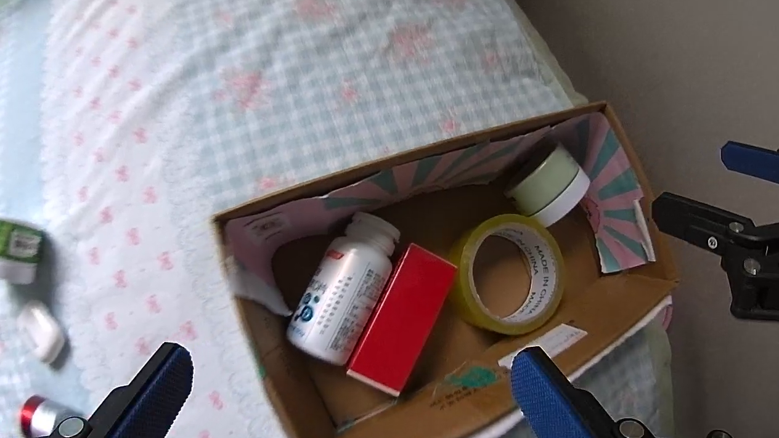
Prompt: Suppose the white pill bottle near (341, 294) stays put and the yellow tape roll gets nudged away from it. Seen from the camera, does the yellow tape roll slide left or right?
Response: Right

Prompt: For an observer opposite the camera and looking at it, does the white pill bottle near (341, 294) appear to the left of the pale green jar?
Response: No

Prompt: Turn this picture through a full turn: is the pale green jar then on the left or right of it?
Response: Right

Prompt: A caption banner slides in from one edge of the photo. From which edge, top or bottom, must it come to cover the white pill bottle near (341, 294) before the pale green jar?
Response: Bottom

